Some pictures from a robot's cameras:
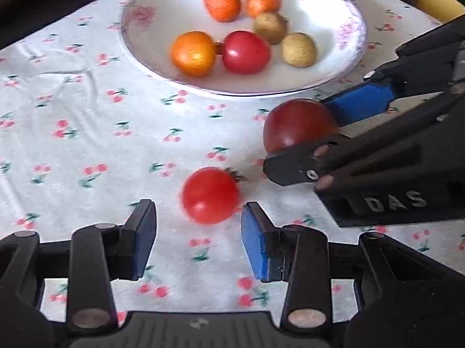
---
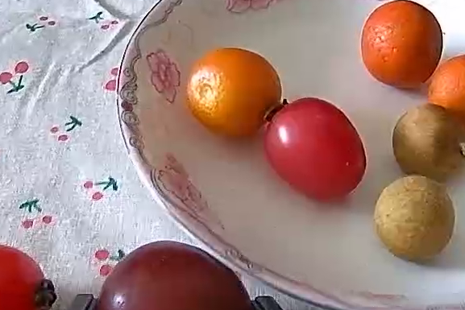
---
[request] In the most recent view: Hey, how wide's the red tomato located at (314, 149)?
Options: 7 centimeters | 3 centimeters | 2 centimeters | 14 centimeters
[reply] 3 centimeters
